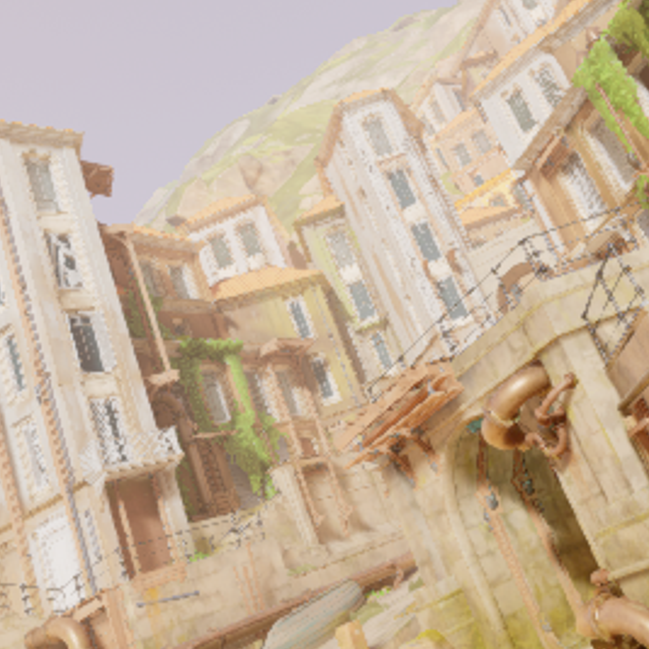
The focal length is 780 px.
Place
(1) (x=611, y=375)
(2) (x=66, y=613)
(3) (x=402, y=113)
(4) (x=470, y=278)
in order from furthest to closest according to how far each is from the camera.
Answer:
1. (3) (x=402, y=113)
2. (4) (x=470, y=278)
3. (2) (x=66, y=613)
4. (1) (x=611, y=375)

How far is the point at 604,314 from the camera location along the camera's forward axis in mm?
13319

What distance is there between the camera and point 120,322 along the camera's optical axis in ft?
114

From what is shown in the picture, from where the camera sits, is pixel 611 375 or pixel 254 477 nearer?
pixel 611 375

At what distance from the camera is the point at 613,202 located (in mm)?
26065

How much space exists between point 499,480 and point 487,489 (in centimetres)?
66

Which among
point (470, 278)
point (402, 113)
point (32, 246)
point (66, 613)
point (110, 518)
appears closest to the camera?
point (66, 613)

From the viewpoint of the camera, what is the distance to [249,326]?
46.2 metres

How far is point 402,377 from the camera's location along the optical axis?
16.7 metres

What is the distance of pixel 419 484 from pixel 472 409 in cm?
314

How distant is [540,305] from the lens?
532 inches

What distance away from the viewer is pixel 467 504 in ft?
58.6

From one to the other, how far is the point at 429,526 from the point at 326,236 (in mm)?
35805

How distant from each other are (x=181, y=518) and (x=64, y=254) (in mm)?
12289

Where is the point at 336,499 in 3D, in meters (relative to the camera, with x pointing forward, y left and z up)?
(34.17, -0.77, -7.35)

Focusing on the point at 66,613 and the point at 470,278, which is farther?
the point at 470,278

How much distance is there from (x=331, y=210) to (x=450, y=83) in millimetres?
30774

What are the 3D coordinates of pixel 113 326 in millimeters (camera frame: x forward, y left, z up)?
(34575, 8408, 41)

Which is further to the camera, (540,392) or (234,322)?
(234,322)

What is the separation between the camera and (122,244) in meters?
39.1

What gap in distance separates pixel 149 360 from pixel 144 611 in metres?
16.1

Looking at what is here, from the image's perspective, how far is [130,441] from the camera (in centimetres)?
3283

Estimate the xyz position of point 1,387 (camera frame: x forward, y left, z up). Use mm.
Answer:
(33733, 12258, -2313)
